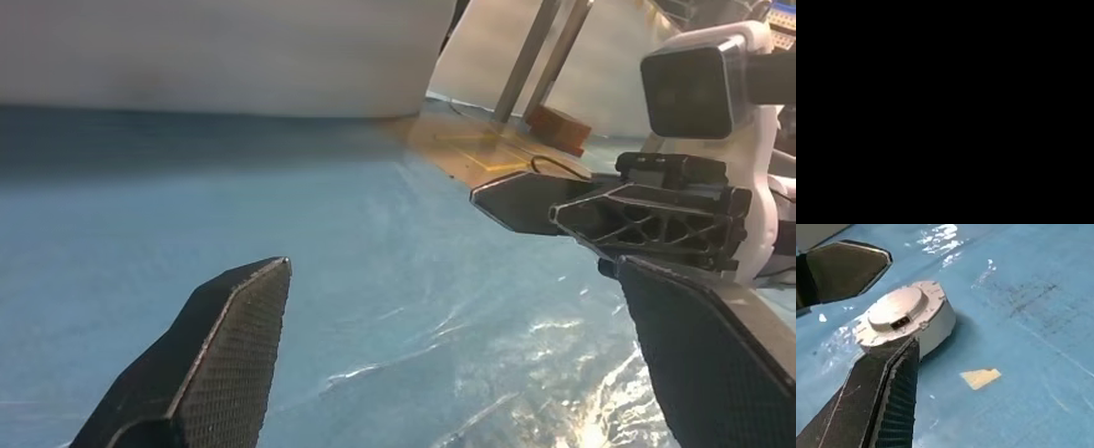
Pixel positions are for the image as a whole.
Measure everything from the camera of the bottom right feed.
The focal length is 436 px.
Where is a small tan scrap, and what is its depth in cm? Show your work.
Position in the image: (981, 377)
Opposite edges: (966, 381), (1001, 376)
Span in the image = √((1001 - 966)² + (381 - 376)²) = 35 px
Real span ≈ 2.7 cm
Depth = focal length × real span / span in the image = 436 × 2.7 / 35 = 33.6 cm
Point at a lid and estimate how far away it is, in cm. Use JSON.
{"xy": [906, 317], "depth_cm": 33.7}
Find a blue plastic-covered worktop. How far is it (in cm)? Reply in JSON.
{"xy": [1084, 267], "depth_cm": 38.3}
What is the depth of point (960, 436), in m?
0.279
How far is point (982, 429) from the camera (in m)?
0.277
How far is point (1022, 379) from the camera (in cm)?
30.0
